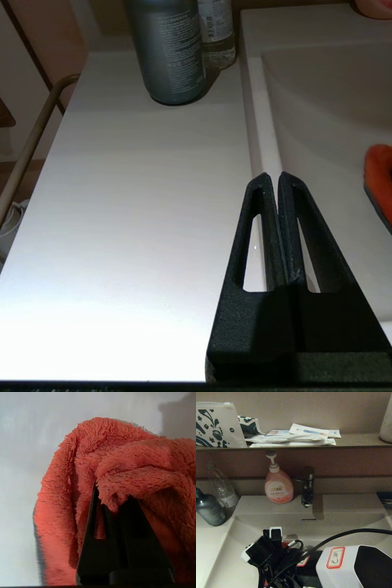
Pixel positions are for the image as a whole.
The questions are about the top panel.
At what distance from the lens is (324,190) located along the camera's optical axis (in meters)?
0.37

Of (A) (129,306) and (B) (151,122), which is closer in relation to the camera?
(A) (129,306)

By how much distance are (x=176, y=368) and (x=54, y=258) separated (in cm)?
15.0

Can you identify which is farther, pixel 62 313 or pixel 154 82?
pixel 154 82

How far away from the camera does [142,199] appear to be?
35.6 centimetres

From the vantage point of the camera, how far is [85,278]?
30.9 cm

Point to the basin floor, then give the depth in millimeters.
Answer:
(330, 108), 438 millimeters

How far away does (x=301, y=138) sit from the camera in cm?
40.4

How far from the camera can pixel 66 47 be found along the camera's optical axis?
1.868 feet

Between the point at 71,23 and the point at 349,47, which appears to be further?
the point at 71,23

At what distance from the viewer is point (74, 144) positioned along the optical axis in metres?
0.42

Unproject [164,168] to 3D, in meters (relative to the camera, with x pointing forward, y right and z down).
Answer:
(0.380, -0.032, -0.029)

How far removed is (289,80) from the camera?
0.42m

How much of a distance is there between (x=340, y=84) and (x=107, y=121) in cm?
29.0

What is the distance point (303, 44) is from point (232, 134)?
13.8cm

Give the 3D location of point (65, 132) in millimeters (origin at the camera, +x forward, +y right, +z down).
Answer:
(434, -150, -74)

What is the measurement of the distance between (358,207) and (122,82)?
34.7cm

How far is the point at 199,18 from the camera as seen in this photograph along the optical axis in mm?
436
